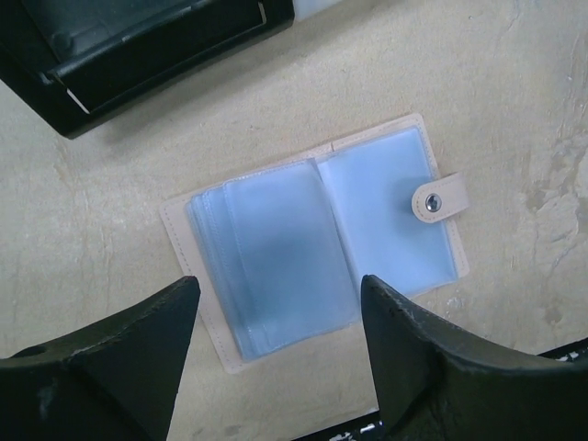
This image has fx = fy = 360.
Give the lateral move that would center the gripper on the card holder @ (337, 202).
The left/right displacement of the card holder @ (337, 202) relative to the tool tip is 31 millimeters right.
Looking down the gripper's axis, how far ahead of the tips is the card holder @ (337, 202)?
Counting only the direction the gripper points, the card holder @ (337, 202) is ahead of the jaw tips by 68 millimeters.
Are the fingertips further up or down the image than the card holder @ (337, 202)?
In the image, the fingertips appear further down.
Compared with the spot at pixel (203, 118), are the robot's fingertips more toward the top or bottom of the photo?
The robot's fingertips are nearer the bottom of the photo than the spot at pixel (203, 118).
